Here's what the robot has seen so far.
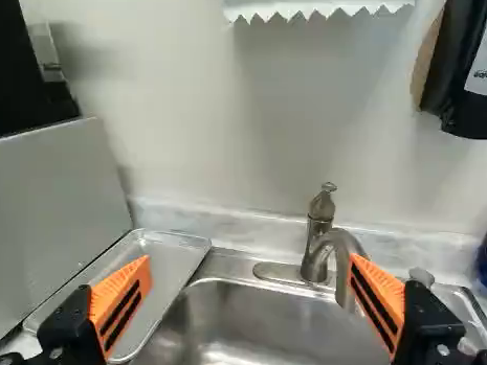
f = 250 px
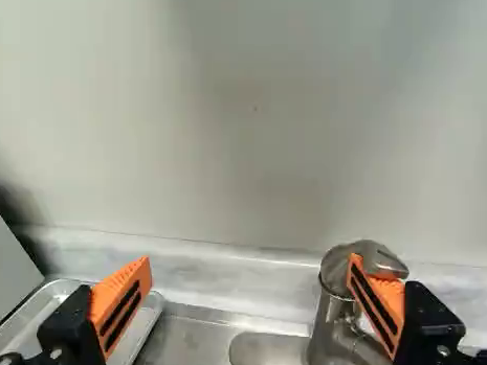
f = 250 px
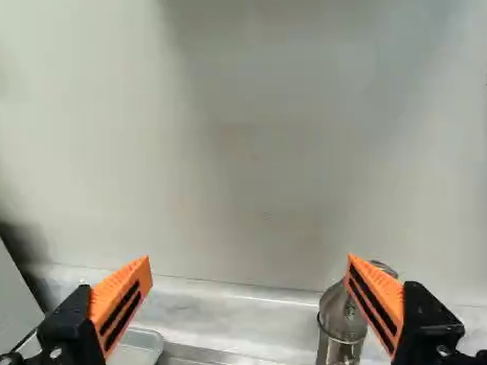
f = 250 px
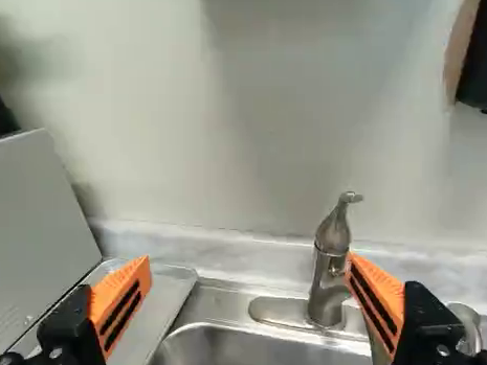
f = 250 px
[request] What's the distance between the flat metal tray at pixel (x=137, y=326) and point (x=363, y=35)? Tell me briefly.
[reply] The distance is about 565 mm.
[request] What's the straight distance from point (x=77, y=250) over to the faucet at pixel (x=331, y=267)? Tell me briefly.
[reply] I get 486 mm.
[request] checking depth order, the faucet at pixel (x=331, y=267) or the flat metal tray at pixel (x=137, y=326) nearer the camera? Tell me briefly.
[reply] Closer: the faucet
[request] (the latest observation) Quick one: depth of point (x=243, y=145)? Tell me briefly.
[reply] 434 mm from the camera.
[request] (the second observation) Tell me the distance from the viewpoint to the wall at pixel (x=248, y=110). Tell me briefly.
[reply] 286 mm, roughly.
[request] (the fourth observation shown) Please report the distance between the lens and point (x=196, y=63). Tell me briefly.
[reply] Depth: 401 mm.
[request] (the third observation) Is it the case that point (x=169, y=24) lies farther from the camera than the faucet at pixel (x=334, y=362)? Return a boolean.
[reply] True
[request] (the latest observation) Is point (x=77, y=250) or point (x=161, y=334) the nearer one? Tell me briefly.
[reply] The closer one is point (x=161, y=334).
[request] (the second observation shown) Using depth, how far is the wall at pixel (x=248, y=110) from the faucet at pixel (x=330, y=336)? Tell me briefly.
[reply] I'd say 253 mm.
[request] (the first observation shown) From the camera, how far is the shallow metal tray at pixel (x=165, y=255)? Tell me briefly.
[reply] The camera is 604 mm from the shallow metal tray at pixel (x=165, y=255).
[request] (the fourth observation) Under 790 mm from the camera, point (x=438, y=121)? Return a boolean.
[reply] True
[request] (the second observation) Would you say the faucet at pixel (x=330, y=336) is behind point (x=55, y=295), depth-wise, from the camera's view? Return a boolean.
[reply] False
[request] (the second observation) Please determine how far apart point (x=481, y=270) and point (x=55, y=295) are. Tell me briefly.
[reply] My estimate is 656 mm.
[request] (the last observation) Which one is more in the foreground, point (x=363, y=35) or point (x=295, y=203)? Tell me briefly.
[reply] The closer one is point (x=363, y=35).
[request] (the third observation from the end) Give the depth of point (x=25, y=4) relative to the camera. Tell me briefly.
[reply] It's 287 mm away.
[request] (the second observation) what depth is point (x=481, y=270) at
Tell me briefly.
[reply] 303 mm from the camera.
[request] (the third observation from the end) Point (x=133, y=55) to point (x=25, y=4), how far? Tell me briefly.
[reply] Approximately 131 mm.
